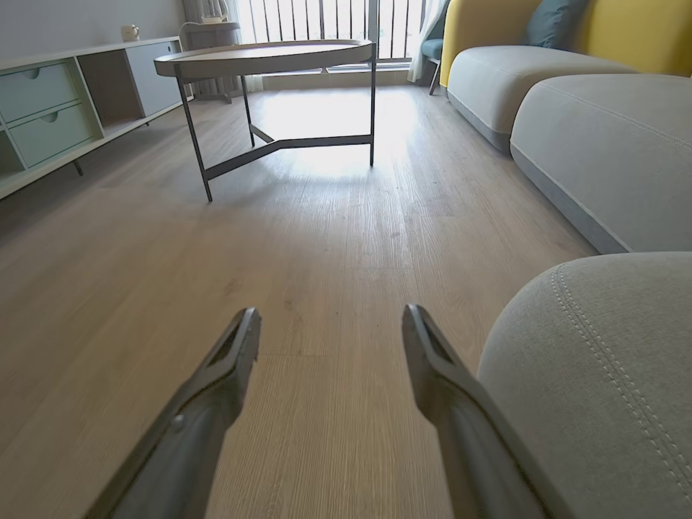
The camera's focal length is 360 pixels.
Input: In terms of depth, which comes first from the camera: the point at column 105, row 117 or the round coffee table near column 270, row 54?
Options: the point at column 105, row 117 | the round coffee table near column 270, row 54
Output: the round coffee table near column 270, row 54
Input: how far away is the point at column 471, row 294 from the camera in this shot
Options: 817 millimeters | 1505 millimeters
Output: 817 millimeters
Input: Depth reading at the point at column 661, row 277?
Options: 534 millimeters | 296 millimeters
Output: 296 millimeters
Input: Report the point-to-point distance between the point at column 105, row 117 and the point at column 471, row 294.
Options: 1955 millimeters | 2843 millimeters
Output: 1955 millimeters
Input: How far back from the lens is the point at column 398, row 179?
Options: 1365 millimeters | 862 millimeters | 2160 millimeters
Output: 1365 millimeters
Input: I want the one farther from the camera, the point at column 551, row 94 or the point at column 185, row 199.
Options: the point at column 551, row 94 | the point at column 185, row 199
Output: the point at column 185, row 199
Input: In this picture, how far from the camera is the point at column 569, row 169?
Options: 4395 millimeters | 2061 millimeters | 9374 millimeters | 966 millimeters
Output: 966 millimeters
